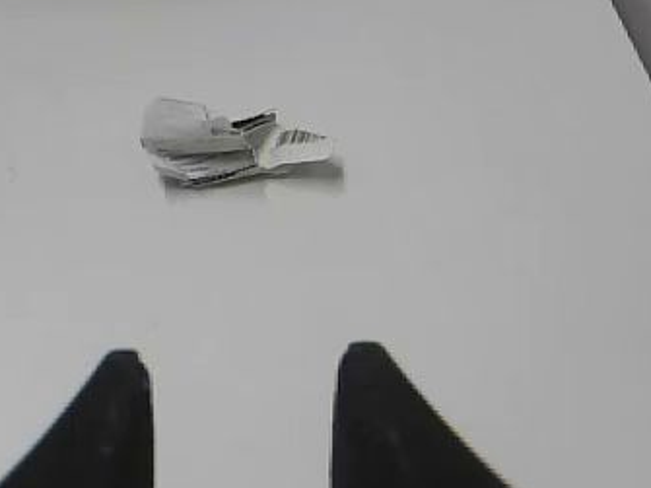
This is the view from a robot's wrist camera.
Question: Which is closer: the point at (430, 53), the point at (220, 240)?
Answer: The point at (220, 240).

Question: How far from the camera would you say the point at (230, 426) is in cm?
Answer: 34.9 centimeters.

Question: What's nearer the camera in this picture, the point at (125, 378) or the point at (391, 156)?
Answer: The point at (125, 378).

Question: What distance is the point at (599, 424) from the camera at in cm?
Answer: 36.6 centimeters.

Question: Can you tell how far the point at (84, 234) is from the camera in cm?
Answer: 39.3 centimeters.

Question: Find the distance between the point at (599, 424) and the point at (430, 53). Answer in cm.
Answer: 20.3 centimeters.

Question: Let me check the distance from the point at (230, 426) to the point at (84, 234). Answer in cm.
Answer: 10.6 centimeters.

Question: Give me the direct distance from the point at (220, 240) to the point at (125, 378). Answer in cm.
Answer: 29.4 centimeters.

